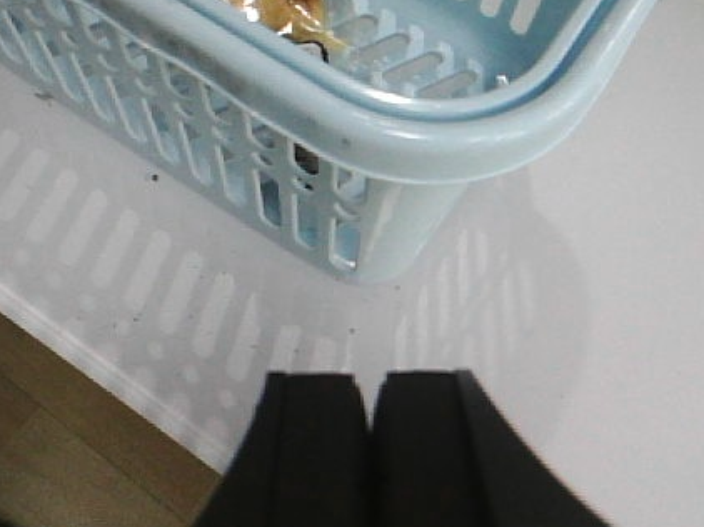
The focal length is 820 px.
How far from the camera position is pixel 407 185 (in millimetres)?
277

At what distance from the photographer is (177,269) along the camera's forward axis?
394 mm

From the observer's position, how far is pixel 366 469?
95 mm

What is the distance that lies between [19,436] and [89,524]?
160 millimetres

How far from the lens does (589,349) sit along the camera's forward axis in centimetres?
39.8

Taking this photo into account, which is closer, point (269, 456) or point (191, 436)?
point (269, 456)

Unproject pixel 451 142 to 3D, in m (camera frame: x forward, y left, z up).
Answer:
(0.216, -0.026, 0.032)

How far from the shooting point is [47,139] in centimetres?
41.6

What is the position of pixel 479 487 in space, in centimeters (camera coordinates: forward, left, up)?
(8.8, -1.3, -2.3)

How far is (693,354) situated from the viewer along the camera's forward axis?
40.1cm

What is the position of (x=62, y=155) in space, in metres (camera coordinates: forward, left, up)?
(0.413, 0.146, 0.054)

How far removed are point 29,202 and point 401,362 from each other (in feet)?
0.643

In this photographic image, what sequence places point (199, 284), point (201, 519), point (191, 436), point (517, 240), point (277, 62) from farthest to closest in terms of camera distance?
point (517, 240) → point (199, 284) → point (191, 436) → point (277, 62) → point (201, 519)

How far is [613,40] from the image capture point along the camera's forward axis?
0.771 feet

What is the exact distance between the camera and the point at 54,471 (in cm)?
115.6

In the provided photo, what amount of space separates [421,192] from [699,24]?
0.990 feet

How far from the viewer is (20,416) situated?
117.9cm

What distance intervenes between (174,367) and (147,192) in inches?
3.60

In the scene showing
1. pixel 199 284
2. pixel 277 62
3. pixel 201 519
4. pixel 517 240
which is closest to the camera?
pixel 201 519

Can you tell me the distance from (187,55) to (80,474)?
1.040m

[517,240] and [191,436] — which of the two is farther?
[517,240]

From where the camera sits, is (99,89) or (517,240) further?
(517,240)

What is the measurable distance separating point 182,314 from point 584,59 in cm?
22.7
